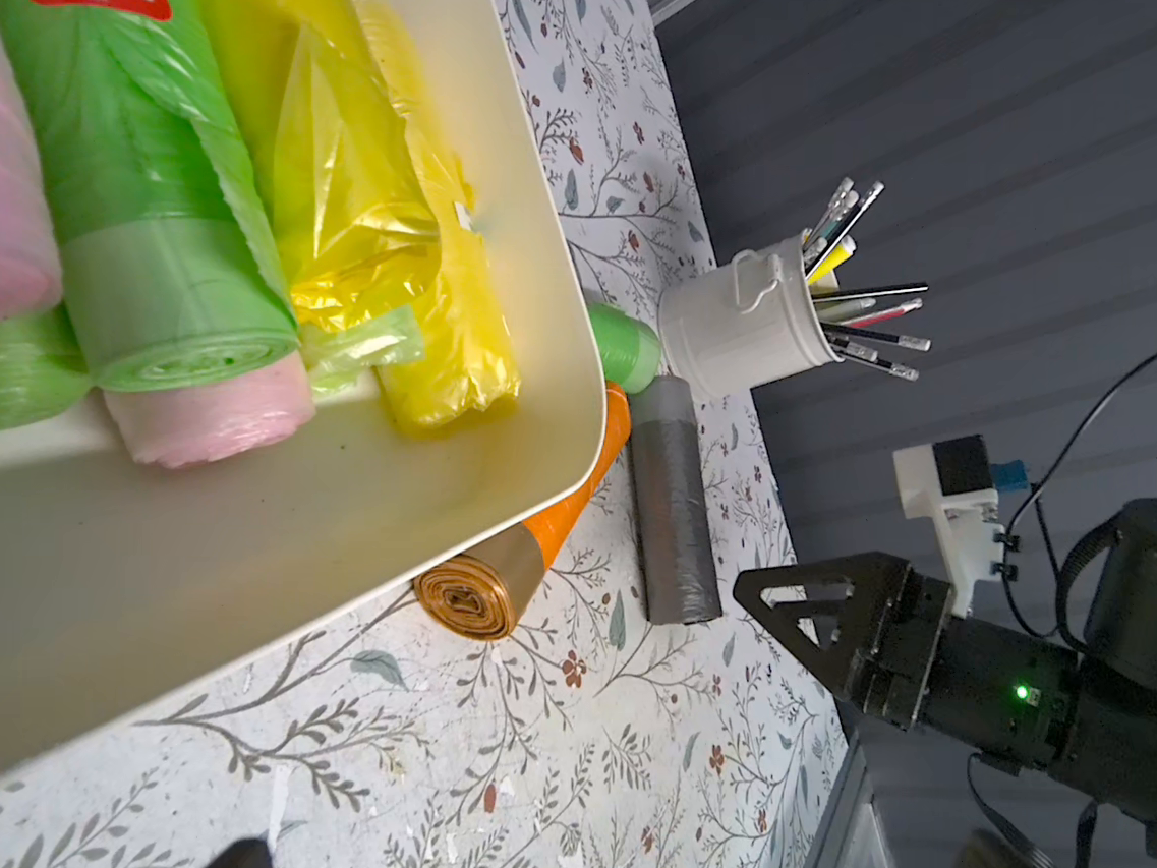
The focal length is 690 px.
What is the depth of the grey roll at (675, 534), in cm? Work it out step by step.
Real size: about 14.2 cm
Edge pixels: (657, 378), (686, 623)
Size in the image = sqrt((686 - 657)^2 + (623 - 378)^2) = 247 px
Distance from the camera = focal length * real size / size in the image = 690 * 14.2 / 247 = 39.7 cm
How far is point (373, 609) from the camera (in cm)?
26.3
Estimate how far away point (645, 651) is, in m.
0.415
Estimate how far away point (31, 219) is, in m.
0.115
